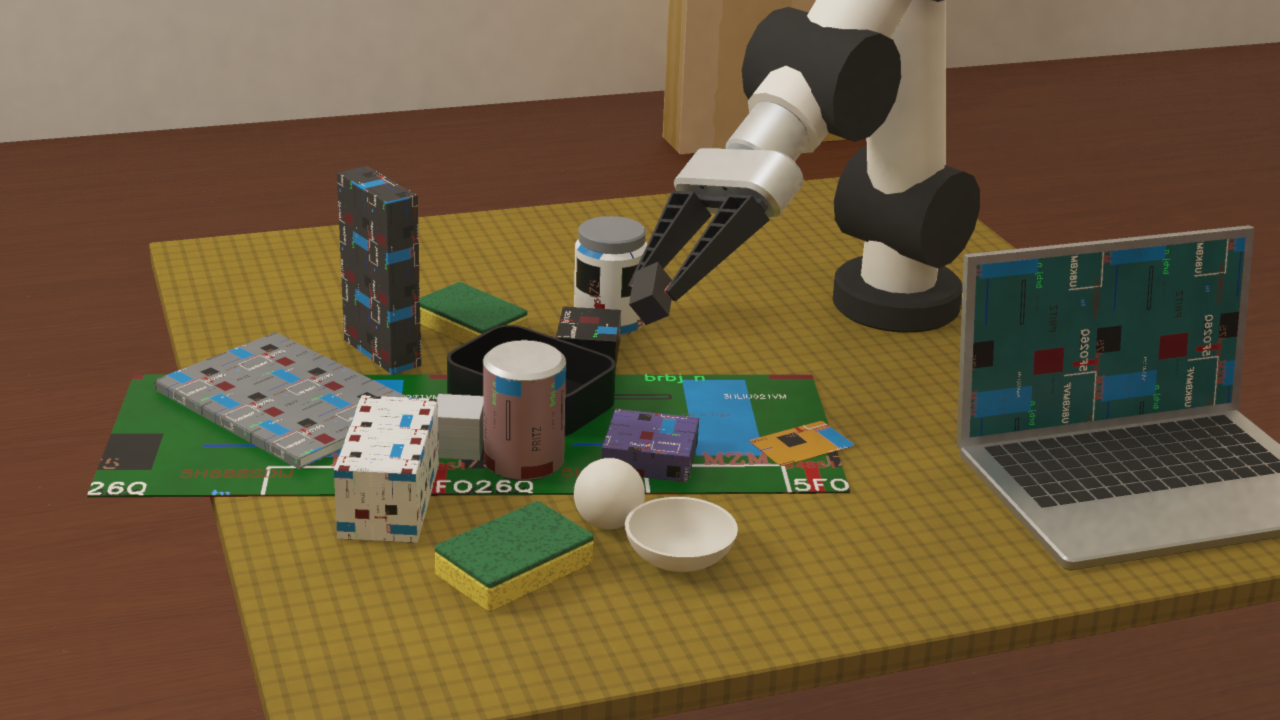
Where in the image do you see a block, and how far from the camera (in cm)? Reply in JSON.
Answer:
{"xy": [650, 294], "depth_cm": 167.9}

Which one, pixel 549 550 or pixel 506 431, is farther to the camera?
pixel 506 431

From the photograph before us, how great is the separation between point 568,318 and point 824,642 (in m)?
0.548

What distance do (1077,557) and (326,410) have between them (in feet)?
2.322

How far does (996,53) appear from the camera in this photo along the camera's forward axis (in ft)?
16.464

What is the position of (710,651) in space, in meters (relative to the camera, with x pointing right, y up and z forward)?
(0.056, -0.230, 1.441)

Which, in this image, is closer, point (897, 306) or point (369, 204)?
point (369, 204)

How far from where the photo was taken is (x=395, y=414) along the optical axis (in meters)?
1.619

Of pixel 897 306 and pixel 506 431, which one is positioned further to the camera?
pixel 897 306

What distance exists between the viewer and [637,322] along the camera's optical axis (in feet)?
6.348

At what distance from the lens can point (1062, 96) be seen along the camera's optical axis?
480.4cm

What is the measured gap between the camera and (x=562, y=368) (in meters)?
1.629

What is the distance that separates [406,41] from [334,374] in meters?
2.768

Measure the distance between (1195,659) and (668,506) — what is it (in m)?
1.288

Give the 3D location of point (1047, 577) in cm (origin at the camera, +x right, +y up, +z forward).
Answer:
(34.7, -18.5, 155.2)

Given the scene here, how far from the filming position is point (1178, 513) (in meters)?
1.630

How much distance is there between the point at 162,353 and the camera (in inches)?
130.34

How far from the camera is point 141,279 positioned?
11.778ft
